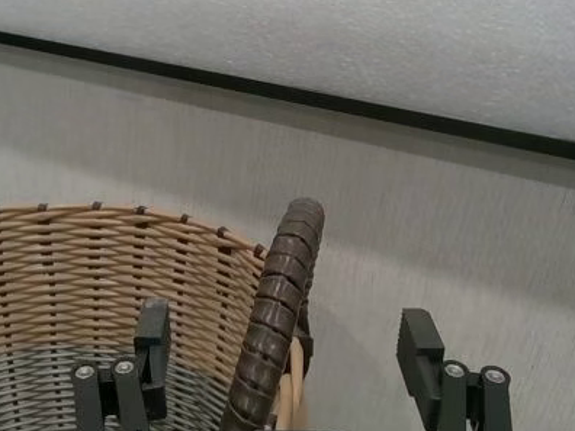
what is distance of the spot at pixel (485, 272) to the camera
Answer:
455 mm
What depth would a depth sensor at the camera report for the spot at pixel (285, 164)?
Answer:
476 mm
Please tell me the depth of the spot at pixel (167, 157) as seen from the camera.
Answer:
512 mm
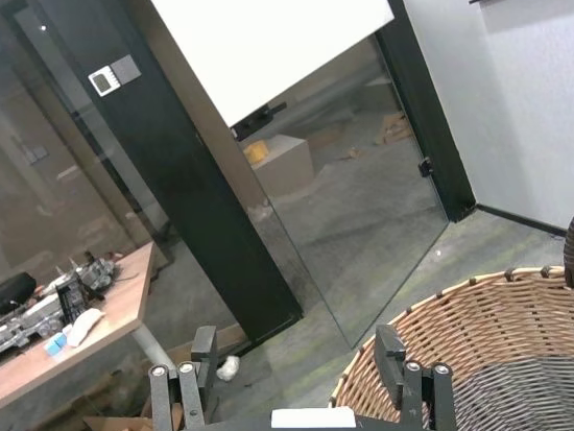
what is distance of the spot at pixel (93, 34) to the camera
Answer:
1471 mm
What depth would a depth sensor at the camera report for the spot at pixel (440, 139)?
Answer:
1976 mm
Please tell me the depth of the spot at pixel (434, 239) as seen from the camera.
Answer:
2062 mm
